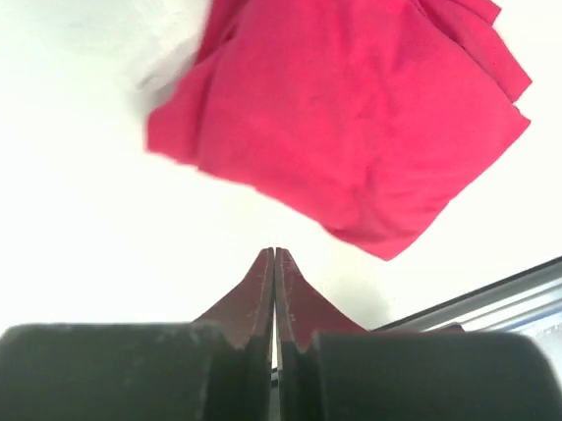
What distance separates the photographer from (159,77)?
0.238 metres

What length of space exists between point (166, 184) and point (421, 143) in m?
0.182

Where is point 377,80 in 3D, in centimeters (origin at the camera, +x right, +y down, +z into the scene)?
(5.5, -7.4, 21.7)

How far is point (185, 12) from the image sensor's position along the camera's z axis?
218mm

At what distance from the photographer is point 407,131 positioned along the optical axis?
240mm

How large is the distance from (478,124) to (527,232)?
17.9 centimetres

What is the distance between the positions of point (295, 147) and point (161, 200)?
118 millimetres

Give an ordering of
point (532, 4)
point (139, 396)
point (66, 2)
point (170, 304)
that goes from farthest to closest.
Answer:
point (170, 304)
point (532, 4)
point (66, 2)
point (139, 396)

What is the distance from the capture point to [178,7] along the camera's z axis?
0.708 ft

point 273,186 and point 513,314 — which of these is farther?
point 513,314

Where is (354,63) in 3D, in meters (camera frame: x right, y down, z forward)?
(0.040, -0.081, 0.209)

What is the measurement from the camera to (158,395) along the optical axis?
30 mm

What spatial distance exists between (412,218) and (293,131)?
12.1 cm

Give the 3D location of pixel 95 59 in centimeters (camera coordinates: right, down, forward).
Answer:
(-11.1, -9.1, 22.7)

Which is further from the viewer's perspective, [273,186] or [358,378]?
[273,186]

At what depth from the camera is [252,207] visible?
0.308m

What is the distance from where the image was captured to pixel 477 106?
0.233 m

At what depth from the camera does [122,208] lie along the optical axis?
294 millimetres

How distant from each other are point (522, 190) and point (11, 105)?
0.393 m

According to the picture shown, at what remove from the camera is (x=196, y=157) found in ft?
0.799

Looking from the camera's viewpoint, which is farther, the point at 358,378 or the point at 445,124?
the point at 445,124

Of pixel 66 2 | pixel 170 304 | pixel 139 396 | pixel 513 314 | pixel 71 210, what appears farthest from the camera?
pixel 513 314

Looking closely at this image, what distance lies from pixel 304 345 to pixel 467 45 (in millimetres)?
226
